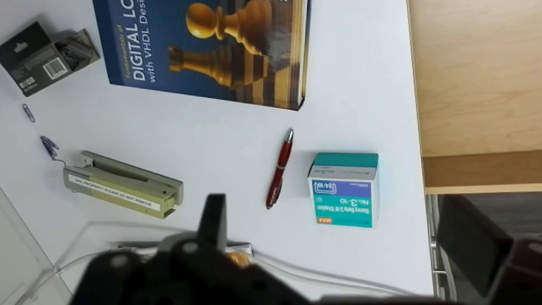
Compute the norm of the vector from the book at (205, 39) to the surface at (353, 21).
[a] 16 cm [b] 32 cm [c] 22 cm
a
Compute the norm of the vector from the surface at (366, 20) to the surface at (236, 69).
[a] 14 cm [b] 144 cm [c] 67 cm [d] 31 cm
a
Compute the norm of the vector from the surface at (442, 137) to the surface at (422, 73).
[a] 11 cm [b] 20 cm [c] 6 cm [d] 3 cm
a
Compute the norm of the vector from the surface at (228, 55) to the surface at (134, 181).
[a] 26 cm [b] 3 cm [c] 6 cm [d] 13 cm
a
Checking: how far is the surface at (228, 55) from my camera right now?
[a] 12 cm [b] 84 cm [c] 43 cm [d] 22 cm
c
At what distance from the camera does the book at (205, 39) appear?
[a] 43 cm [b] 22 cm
a
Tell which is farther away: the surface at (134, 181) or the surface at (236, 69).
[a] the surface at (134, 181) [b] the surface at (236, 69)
a
